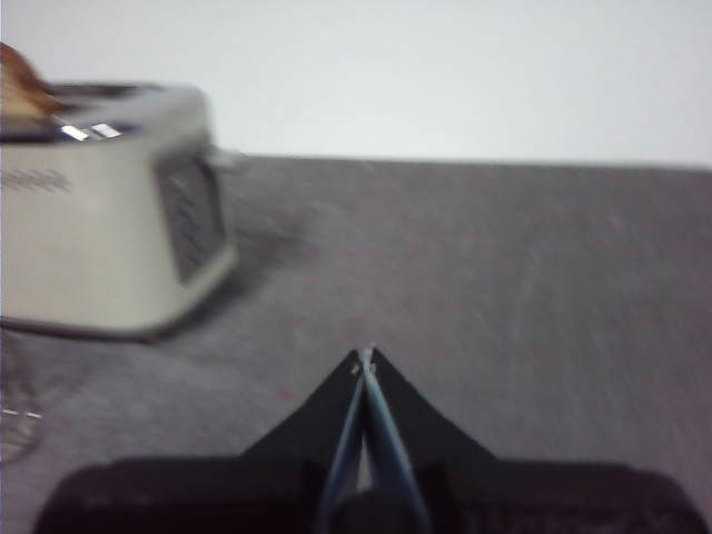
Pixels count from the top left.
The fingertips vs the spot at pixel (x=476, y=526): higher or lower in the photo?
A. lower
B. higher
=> B. higher
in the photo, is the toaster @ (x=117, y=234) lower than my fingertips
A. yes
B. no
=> B. no
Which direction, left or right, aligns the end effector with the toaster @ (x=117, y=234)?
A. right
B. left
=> B. left
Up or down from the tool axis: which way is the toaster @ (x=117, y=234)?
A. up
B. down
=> B. down
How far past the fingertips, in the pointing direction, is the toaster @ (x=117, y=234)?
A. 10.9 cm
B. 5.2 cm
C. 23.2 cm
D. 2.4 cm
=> C. 23.2 cm
